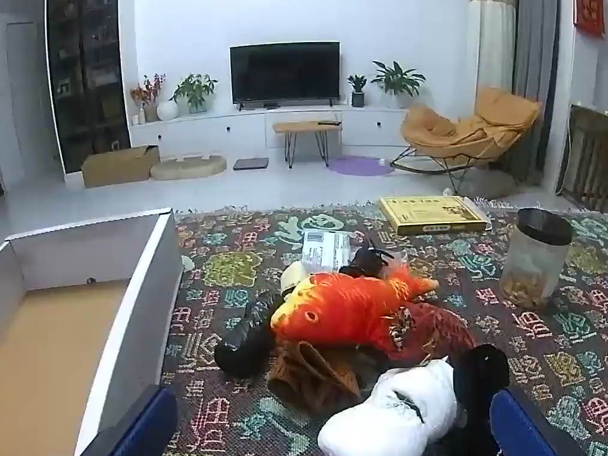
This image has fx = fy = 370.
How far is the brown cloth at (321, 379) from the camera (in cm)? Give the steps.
Physical size ~ 7.7 cm
Opposite edges: (270, 370), (358, 386)
Size in pixels = sqrt((358 - 270)**2 + (386 - 370)**2) = 89 px
Depth = focal length * physical size / size in pixels = 370 * 7.7 / 89 = 32.0 cm
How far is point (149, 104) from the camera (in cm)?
254.1
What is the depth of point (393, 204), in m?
0.67
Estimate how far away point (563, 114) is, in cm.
198.8
